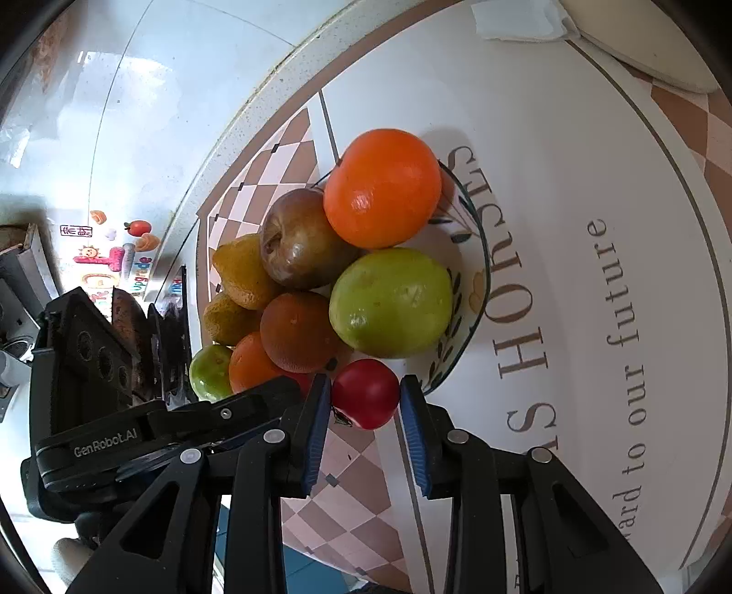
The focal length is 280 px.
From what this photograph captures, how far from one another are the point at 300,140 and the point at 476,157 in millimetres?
192

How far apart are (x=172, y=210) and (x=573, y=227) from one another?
0.57 m

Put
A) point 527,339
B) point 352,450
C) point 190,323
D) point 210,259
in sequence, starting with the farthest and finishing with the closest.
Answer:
point 190,323
point 210,259
point 352,450
point 527,339

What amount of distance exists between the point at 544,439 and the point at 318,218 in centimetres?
17.5

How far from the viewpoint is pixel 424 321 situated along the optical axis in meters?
0.12

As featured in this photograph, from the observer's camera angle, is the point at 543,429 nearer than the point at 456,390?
Yes

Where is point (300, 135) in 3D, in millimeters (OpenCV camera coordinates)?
(-67, -186, 254)

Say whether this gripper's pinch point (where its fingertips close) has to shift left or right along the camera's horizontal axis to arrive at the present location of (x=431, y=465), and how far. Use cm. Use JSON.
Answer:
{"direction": "right", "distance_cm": 1.7}

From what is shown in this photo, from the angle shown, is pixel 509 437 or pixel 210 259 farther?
pixel 210 259

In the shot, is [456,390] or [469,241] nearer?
[469,241]

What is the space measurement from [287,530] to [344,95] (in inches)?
19.74

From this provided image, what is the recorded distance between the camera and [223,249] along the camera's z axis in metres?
0.19

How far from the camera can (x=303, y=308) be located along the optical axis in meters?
0.17

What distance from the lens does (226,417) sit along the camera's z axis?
105 mm

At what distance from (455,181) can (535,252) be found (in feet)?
0.18

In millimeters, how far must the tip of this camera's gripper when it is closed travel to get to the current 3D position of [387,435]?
76

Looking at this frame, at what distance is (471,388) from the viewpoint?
0.488ft

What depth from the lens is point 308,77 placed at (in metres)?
0.24

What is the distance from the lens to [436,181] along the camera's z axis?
4.39 inches

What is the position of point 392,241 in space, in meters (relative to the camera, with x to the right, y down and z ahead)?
(0.013, -0.032, 0.126)

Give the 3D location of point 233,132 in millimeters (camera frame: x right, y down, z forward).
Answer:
(-176, -241, 295)

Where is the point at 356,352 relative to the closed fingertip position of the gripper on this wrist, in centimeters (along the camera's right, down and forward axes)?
(-0.6, -0.7, 6.3)

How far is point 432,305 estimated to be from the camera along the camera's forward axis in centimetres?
11.6

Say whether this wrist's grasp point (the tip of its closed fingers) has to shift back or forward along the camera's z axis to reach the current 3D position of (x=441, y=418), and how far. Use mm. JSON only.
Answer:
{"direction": "back", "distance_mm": 45}

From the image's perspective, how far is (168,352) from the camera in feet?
1.50

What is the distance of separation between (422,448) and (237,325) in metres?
0.20

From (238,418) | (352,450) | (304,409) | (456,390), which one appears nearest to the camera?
(304,409)
